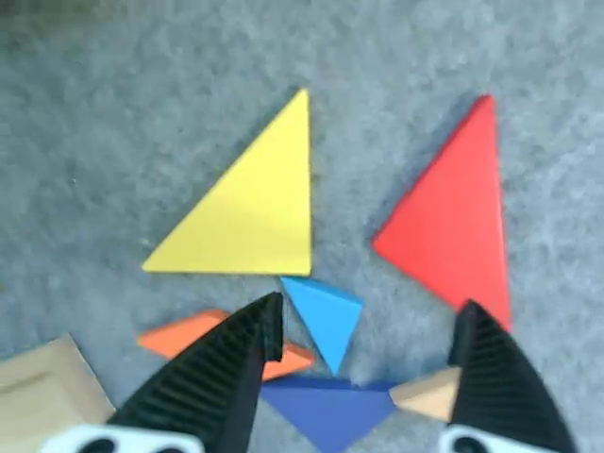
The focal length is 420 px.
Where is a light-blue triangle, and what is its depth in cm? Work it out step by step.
Position in the image: (325, 319)
Edges: (306, 327), (355, 299)
Size in the image = sqrt((355 - 306)^2 + (327 - 299)^2) = 56 px
Actual size ≈ 2.3 cm
Depth = focal length * actual size / size in the image = 420 * 2.3 / 56 = 17.2 cm
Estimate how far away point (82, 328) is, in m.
0.191
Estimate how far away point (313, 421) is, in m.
0.181
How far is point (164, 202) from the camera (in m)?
0.174
